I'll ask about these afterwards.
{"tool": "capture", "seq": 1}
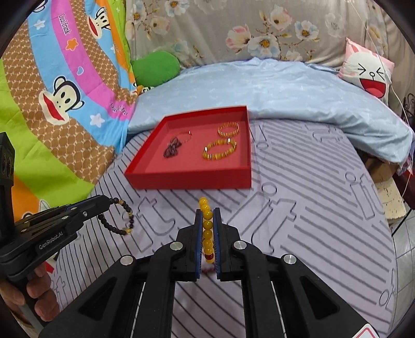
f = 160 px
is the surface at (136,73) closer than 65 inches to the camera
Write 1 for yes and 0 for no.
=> 1
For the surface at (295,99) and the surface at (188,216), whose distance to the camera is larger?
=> surface at (295,99)
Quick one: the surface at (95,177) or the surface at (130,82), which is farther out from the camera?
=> surface at (130,82)
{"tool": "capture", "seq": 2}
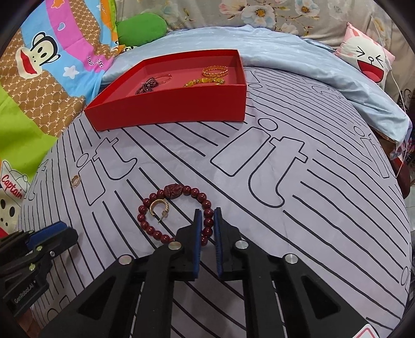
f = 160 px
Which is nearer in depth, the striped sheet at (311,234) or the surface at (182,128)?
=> striped sheet at (311,234)
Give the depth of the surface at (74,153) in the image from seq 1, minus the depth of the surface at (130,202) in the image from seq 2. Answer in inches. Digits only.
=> 9.3
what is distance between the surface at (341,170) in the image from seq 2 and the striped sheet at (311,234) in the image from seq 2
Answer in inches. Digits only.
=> 3.5
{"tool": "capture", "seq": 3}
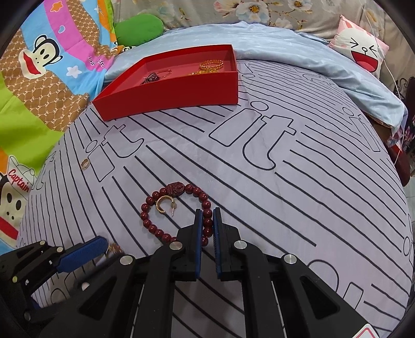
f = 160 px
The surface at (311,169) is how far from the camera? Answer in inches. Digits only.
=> 5.4
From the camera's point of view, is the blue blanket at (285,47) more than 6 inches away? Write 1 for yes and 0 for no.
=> 1
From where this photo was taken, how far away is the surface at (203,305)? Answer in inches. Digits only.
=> 3.5
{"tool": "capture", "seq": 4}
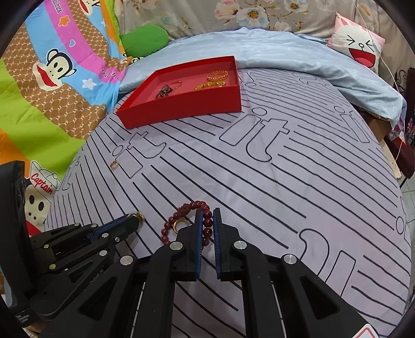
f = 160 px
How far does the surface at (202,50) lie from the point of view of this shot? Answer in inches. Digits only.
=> 19.7
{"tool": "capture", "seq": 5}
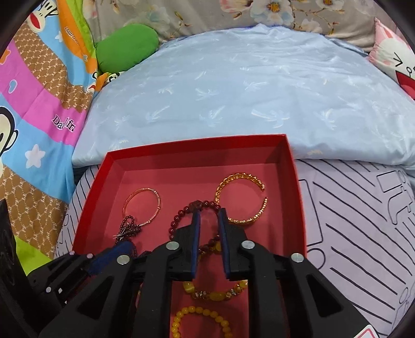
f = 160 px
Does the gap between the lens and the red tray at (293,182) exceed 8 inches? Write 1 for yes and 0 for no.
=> 0
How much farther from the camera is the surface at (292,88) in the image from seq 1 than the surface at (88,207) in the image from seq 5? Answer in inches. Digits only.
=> 12.3
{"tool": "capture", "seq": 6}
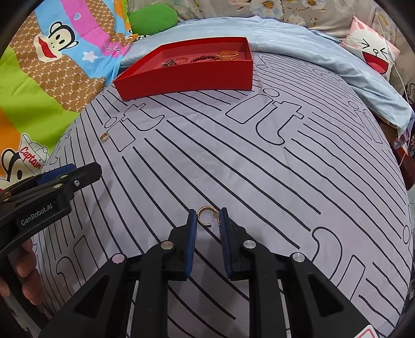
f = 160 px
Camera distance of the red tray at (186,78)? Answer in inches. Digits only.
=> 8.3
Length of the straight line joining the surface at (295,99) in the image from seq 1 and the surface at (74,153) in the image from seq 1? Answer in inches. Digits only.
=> 28.3
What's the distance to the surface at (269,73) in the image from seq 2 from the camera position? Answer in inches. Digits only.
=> 11.4
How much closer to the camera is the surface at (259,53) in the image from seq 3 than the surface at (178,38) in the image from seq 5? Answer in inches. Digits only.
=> 12.3
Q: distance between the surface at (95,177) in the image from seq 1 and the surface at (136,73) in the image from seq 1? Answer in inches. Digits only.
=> 30.8
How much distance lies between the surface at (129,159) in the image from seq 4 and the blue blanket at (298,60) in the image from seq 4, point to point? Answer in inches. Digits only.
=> 20.3
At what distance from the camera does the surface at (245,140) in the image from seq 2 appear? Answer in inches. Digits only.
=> 6.7
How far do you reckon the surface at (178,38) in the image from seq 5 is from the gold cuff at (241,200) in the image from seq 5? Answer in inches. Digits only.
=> 35.2
